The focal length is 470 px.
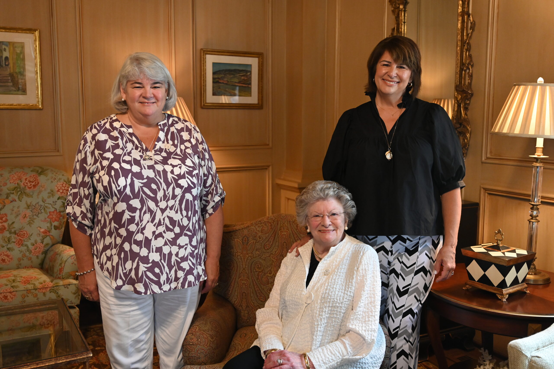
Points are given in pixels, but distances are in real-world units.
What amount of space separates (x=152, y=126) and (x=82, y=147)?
0.86 feet

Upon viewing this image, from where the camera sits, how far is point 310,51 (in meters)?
3.96

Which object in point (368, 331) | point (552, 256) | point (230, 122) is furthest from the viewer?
point (230, 122)

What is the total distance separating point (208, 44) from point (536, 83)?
2.76m

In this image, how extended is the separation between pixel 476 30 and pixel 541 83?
771mm

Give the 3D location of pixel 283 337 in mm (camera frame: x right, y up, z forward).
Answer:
(25, -562, 1740)

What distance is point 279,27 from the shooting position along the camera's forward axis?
171 inches

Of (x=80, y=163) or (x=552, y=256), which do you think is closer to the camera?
(x=80, y=163)

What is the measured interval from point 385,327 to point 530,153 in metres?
1.23

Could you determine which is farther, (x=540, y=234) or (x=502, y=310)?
(x=540, y=234)

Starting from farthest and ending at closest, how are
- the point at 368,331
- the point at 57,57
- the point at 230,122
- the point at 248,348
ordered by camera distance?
1. the point at 230,122
2. the point at 57,57
3. the point at 248,348
4. the point at 368,331

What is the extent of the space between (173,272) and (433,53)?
82.6 inches

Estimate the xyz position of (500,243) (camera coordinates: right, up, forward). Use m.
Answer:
(1.01, -0.27, 2.14)

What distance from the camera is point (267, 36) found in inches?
168

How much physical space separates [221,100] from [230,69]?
285mm

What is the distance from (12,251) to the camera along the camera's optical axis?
10.5 feet

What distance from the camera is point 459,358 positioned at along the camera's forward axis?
106 inches

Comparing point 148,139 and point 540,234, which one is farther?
point 540,234

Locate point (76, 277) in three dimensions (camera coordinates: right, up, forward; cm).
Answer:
(-127, -58, 299)

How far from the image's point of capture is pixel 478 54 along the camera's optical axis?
264 centimetres

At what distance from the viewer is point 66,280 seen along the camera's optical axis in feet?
9.62

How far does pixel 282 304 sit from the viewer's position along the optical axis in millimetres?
1798

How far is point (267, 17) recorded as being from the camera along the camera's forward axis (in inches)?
168
